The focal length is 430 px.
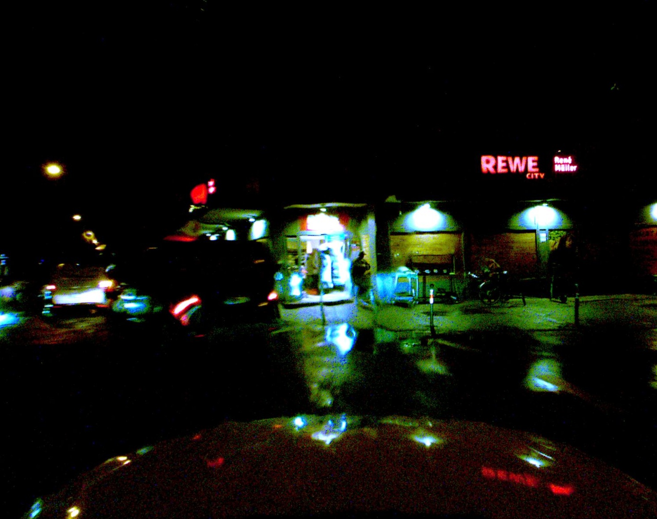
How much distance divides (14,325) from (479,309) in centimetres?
1348

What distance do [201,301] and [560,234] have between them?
43.8ft

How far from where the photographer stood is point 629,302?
1259cm

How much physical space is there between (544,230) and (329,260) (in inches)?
334

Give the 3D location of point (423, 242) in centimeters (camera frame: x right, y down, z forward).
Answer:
(333, -59, 1482)

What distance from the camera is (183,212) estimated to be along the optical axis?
30.9m

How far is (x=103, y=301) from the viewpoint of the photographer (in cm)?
1568

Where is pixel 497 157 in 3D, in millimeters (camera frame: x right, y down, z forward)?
(5234, -3120, 12989)

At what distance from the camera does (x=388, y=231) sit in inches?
580

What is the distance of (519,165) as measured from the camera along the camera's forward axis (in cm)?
1303

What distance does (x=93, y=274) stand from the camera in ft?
51.0

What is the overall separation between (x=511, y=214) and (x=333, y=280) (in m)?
7.93

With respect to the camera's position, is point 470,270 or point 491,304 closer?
point 491,304

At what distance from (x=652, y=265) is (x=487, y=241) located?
6.26 m

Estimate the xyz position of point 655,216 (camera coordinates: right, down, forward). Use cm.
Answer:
(1204, -156, 1526)

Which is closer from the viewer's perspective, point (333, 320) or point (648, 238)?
point (333, 320)

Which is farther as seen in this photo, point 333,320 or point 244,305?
point 333,320

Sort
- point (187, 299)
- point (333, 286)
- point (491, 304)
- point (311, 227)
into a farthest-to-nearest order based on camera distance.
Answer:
point (333, 286) > point (311, 227) > point (491, 304) > point (187, 299)

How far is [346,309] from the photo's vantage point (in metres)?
13.1

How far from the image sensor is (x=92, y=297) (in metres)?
15.5

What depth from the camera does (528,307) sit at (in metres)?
12.0

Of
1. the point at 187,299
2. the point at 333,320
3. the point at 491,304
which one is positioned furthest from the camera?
the point at 491,304

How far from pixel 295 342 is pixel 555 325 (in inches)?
353
